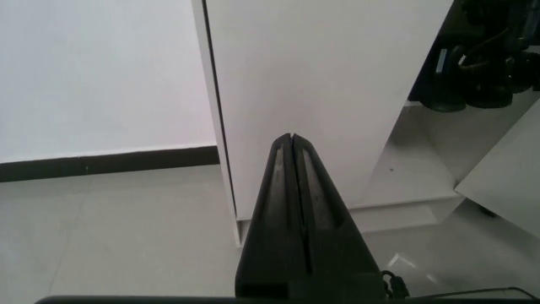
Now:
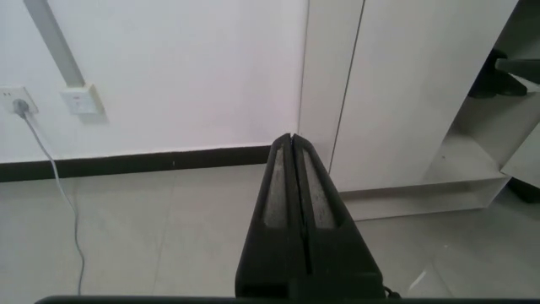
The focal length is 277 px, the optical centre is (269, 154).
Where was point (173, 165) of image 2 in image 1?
[84, 171]
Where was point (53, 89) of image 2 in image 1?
out of view
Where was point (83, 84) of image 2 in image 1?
out of view
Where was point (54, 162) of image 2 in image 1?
out of view
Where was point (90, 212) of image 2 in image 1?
out of view
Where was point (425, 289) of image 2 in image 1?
out of view
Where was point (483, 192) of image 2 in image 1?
[441, 209]
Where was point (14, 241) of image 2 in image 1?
out of view
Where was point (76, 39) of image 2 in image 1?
out of view
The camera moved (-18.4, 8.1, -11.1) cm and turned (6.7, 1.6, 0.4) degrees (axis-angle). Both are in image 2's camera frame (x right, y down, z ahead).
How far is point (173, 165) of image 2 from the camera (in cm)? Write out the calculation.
In image 1: (84, 171)
Lens distortion: small
With the camera's turn undone = (84, 171) rotated by (-6.7, -1.6, -0.4) degrees = (70, 206)
Disparity in x = 70 − 173 = -103 px
Pixels from centre = 70 − 269 = -199 px
Depth = (focal length × move right − pixels from centre × move ahead) ÷ disparity = (277 × (-18.4) − (-199) × (-11.1)) ÷ (-103) = (-5096.8 − 2208.9) ÷ (-103) = -7305.7 ÷ (-103) = 70.9 cm
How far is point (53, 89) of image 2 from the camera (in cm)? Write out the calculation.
In image 1: out of view, so can't triangulate
Depth by eye ≈ 55.9 cm
